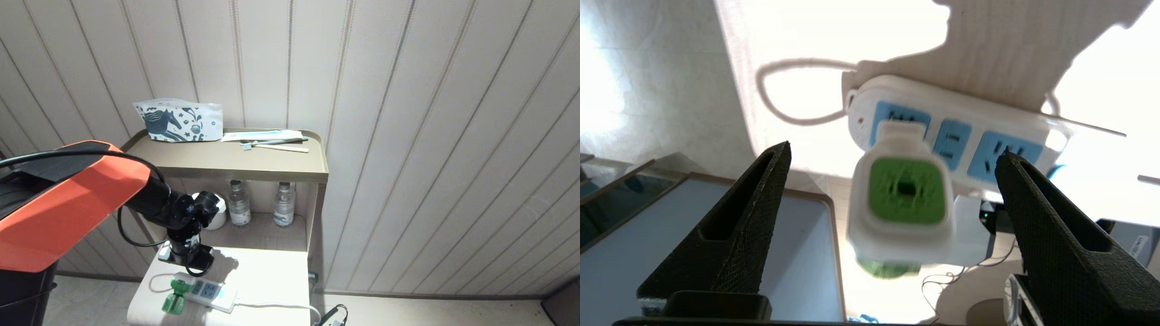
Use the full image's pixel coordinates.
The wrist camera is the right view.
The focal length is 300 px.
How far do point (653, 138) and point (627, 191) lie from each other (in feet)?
1.579

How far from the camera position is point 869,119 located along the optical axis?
0.641 ft

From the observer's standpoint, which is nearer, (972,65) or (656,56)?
(972,65)

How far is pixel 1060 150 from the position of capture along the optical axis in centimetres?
18.8

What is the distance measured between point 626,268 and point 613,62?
0.910 metres

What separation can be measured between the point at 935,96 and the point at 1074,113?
8.8 centimetres

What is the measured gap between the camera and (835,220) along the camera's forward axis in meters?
1.428

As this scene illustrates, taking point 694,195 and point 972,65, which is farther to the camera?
point 694,195

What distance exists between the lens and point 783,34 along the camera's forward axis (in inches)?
8.33

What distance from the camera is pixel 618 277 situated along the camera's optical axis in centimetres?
102.9

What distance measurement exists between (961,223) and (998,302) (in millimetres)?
742

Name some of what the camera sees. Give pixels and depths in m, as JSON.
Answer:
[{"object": "power strip", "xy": [987, 145], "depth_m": 0.187}]

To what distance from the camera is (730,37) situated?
0.222 meters

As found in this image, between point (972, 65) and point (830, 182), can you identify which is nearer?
point (972, 65)

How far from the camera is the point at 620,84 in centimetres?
138.5

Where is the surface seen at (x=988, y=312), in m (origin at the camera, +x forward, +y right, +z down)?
(1.440, 0.568, 0.709)

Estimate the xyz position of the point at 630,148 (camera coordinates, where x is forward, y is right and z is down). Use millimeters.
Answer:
(1621, -1322, -103)

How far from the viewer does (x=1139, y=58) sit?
16.6 cm
